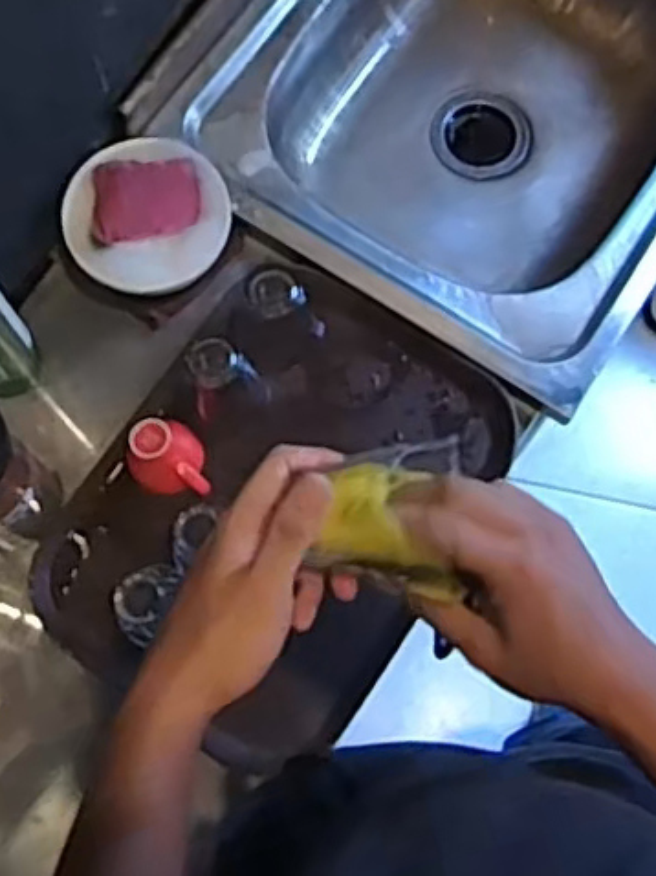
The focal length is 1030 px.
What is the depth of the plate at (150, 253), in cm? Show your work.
Edges: (59, 213), (232, 213)
Physical size: about 15.4 cm
Size in the image = 232 - 59 = 173 px
Depth = focal length * physical size / size in the image = 1030 * 15.4 / 173 = 91.7 cm
